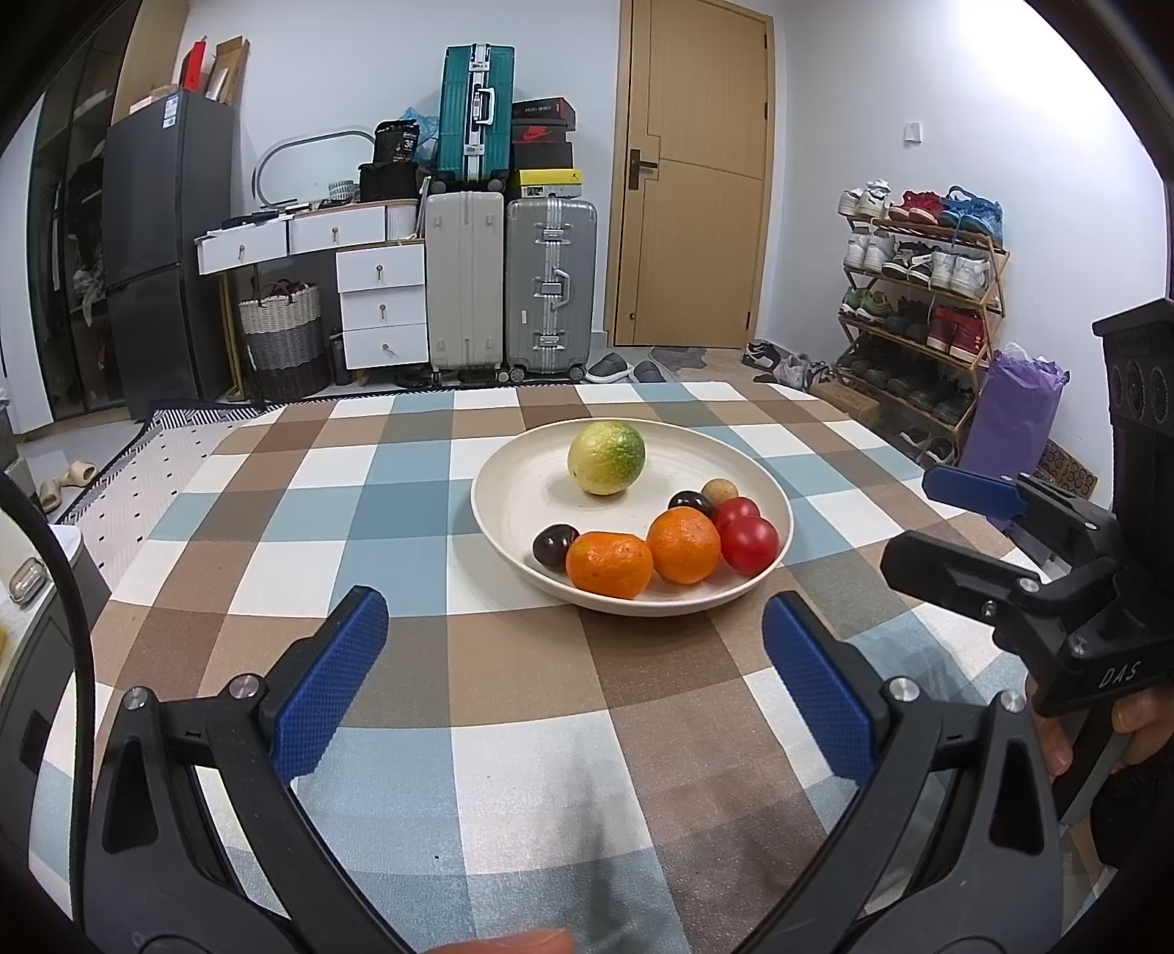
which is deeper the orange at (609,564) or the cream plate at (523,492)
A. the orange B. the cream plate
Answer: B. the cream plate
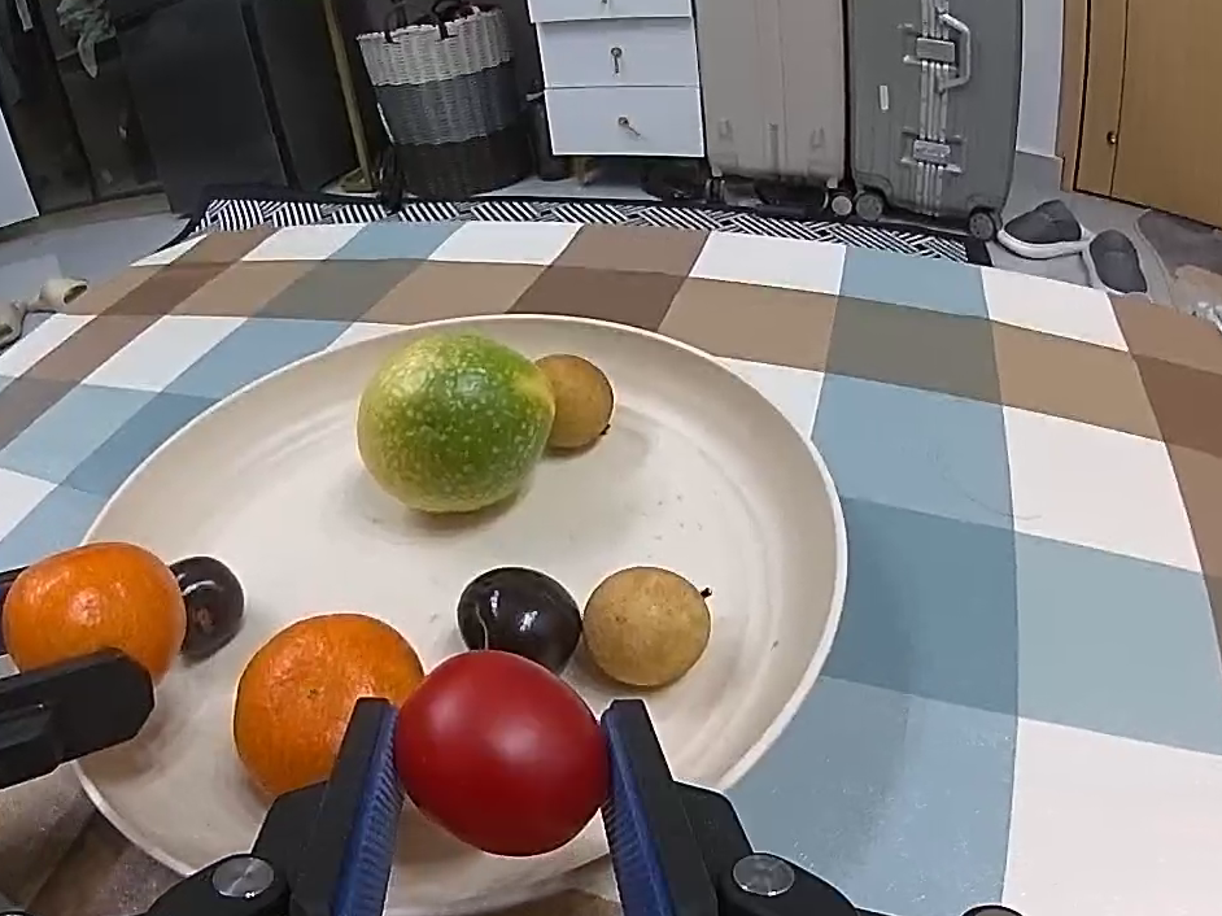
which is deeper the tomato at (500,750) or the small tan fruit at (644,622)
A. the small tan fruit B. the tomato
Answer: A. the small tan fruit
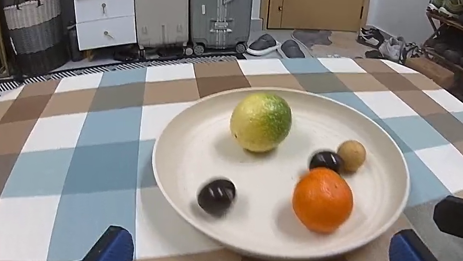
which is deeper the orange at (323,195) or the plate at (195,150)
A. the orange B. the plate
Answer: B. the plate
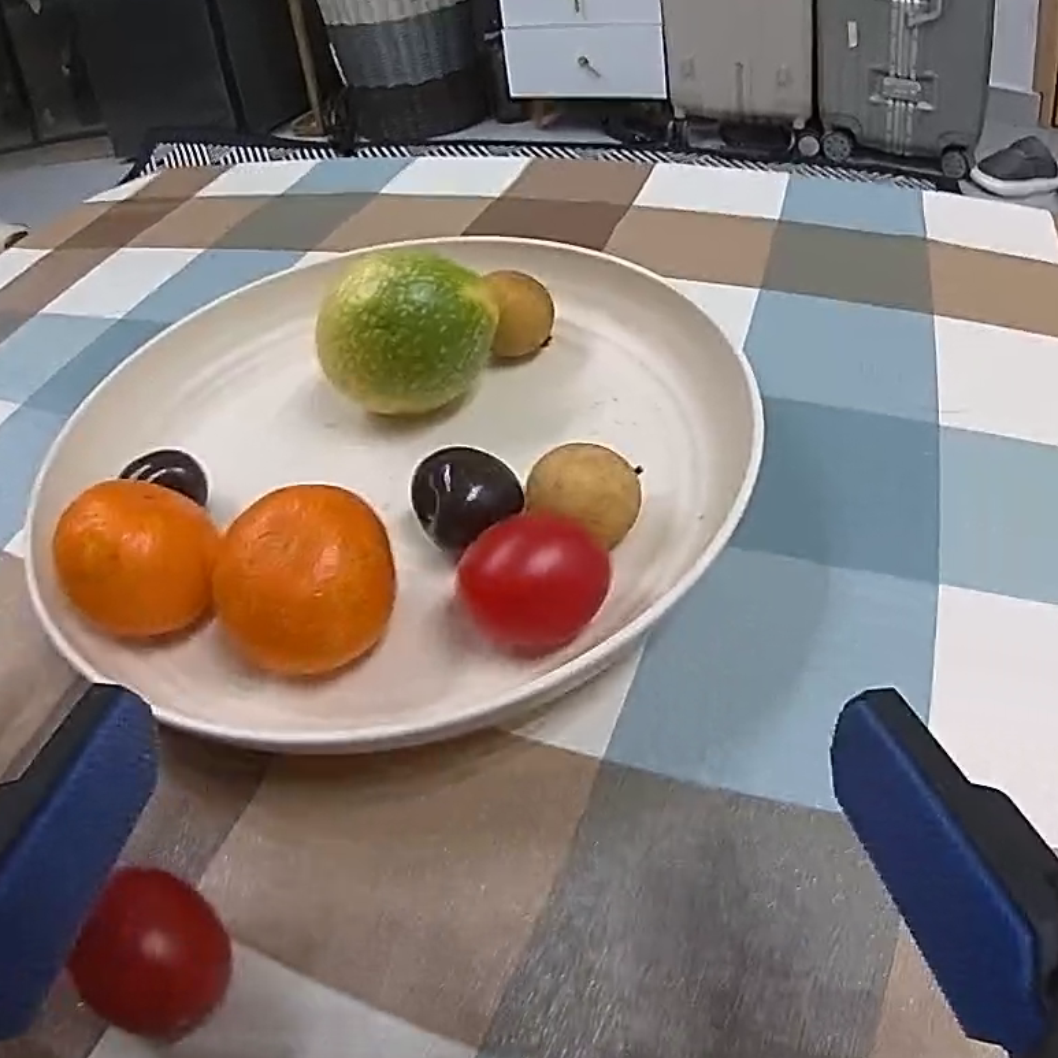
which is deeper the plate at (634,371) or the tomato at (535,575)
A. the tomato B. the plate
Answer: B. the plate
